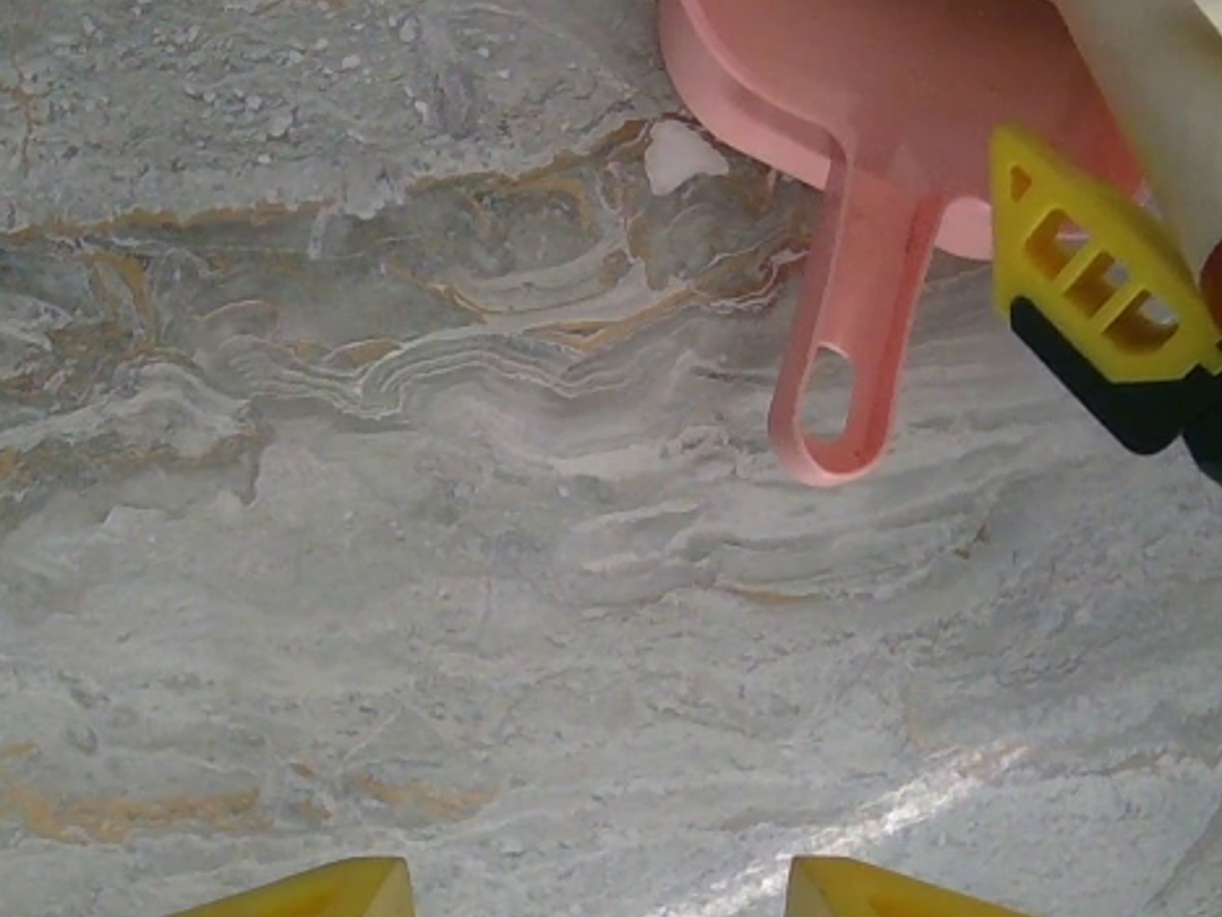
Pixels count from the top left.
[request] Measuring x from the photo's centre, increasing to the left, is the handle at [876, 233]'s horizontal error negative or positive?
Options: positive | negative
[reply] negative
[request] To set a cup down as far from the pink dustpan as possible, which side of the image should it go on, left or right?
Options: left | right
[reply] left
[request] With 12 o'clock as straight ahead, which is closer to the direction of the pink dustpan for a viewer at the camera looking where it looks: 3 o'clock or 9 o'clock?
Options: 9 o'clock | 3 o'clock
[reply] 3 o'clock
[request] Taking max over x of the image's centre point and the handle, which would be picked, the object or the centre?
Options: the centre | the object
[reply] the object
